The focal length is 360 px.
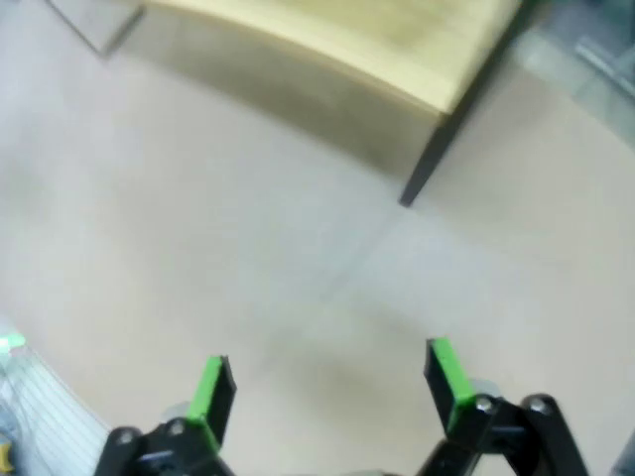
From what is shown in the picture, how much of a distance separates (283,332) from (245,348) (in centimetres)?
4.0

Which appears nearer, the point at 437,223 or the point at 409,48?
the point at 409,48

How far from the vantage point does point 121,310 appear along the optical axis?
0.341 metres

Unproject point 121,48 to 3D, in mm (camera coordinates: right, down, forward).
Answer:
(-262, -263, 373)

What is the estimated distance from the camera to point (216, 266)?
0.330 meters

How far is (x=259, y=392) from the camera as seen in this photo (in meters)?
0.315

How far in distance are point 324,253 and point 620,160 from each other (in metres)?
0.352

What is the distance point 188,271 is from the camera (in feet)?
1.095

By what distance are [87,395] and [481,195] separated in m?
0.487

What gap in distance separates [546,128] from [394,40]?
0.814ft

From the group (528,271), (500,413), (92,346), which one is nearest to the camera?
(500,413)

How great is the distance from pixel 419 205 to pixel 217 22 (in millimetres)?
225

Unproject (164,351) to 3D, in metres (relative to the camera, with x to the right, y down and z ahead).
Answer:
(-0.158, 0.108, 0.331)

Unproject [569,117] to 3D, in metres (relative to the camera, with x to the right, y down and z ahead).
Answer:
(0.273, -0.139, 0.303)

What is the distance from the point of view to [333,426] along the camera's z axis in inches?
11.91

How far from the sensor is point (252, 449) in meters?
0.310

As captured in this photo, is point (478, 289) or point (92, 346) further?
point (92, 346)

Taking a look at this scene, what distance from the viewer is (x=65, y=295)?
0.353 m

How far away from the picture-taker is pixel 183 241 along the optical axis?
13.26 inches

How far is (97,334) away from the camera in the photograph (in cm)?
34.3

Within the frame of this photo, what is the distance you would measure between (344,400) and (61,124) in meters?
0.487

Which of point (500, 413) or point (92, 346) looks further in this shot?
point (92, 346)

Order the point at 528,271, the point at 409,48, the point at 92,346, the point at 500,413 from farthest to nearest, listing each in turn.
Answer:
the point at 92,346, the point at 528,271, the point at 409,48, the point at 500,413
